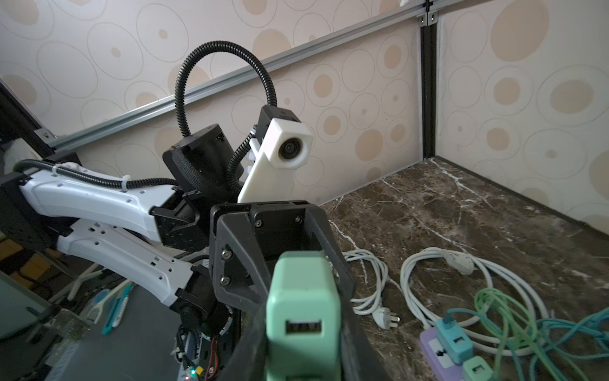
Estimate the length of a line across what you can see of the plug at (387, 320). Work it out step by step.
Physical size ≈ 4.5 cm
Edge pixels: (376, 309), (394, 327)
Apparent size = √((394 − 376)² + (327 − 309)²) = 25 px
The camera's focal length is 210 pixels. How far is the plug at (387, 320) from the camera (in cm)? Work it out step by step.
Depth = focal length × physical size / apparent size = 210 × 4.5 / 25 = 37.8 cm
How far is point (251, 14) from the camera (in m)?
0.510
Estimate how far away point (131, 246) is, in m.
0.365
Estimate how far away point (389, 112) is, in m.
0.702
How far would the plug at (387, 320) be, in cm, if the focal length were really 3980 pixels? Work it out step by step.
Depth = focal length × physical size / apparent size = 3980 × 4.5 / 25 = 716.4 cm
